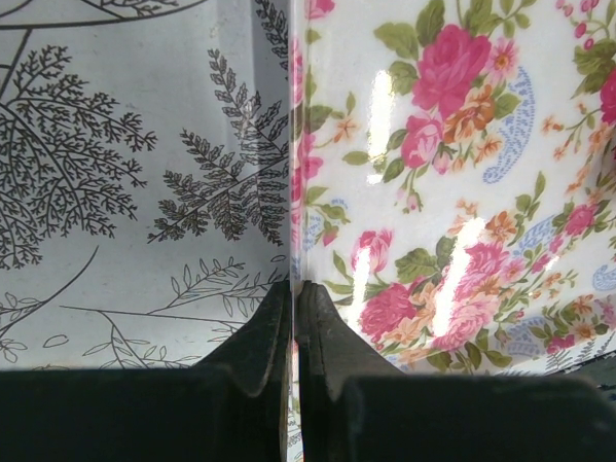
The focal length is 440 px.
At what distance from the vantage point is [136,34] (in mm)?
97

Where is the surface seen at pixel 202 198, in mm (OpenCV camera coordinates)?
(-30, -9, 124)

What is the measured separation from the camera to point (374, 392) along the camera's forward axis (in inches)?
1.26

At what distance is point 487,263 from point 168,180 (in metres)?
0.134

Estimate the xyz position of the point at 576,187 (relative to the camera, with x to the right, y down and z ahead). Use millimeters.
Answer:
(108, -17, 177)

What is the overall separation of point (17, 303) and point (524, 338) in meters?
0.218

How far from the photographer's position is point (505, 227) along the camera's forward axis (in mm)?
175

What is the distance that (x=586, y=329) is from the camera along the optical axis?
238mm

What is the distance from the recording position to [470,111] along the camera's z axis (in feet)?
0.456

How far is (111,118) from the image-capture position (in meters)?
0.105

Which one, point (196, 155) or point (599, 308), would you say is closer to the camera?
point (196, 155)

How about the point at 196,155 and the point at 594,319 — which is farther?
the point at 594,319

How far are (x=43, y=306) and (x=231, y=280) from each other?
0.054m

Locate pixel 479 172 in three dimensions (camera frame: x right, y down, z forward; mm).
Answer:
(60, -20, 154)

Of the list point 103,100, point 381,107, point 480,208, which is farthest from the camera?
point 480,208

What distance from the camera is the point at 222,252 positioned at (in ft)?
0.447

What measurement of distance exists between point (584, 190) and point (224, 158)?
0.149 metres

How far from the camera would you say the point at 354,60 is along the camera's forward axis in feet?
0.387

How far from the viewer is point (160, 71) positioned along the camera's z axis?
103 millimetres

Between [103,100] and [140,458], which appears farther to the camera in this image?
[103,100]

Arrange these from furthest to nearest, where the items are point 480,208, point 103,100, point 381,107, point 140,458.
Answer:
point 480,208 > point 381,107 > point 103,100 > point 140,458

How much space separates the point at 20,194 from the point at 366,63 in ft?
0.308
